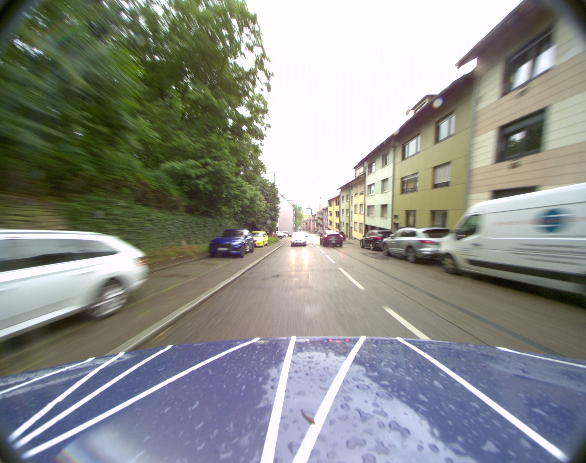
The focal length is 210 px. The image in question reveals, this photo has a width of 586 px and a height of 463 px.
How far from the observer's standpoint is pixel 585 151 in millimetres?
6152

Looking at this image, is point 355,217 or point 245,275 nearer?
point 245,275

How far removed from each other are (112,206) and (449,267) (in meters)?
12.3

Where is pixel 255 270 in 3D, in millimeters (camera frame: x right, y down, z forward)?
(-1731, 1656, 9246)

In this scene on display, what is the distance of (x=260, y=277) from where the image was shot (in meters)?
7.63

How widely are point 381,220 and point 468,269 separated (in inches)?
643

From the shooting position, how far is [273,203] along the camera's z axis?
28.0 meters

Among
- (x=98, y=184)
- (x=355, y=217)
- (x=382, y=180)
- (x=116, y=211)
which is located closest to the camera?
(x=98, y=184)

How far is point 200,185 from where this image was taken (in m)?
11.1

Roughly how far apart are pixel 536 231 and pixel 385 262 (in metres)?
6.35

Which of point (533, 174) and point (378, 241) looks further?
point (378, 241)

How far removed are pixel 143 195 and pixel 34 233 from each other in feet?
12.1

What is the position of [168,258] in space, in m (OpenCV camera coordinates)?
(-5.62, 1.11, 9.20)

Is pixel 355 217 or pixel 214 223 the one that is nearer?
pixel 214 223

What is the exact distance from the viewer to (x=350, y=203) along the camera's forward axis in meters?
36.2

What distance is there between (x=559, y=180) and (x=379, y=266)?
21.0ft

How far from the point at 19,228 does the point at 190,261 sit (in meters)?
5.68

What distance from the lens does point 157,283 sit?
640 centimetres

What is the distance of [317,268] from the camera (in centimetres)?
926

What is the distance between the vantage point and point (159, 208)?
974 centimetres

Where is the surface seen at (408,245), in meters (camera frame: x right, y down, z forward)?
(5.53, 0.55, 9.94)

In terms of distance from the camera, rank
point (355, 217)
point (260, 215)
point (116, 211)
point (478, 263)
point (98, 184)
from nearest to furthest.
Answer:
point (478, 263)
point (98, 184)
point (116, 211)
point (260, 215)
point (355, 217)

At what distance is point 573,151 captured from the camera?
6427mm
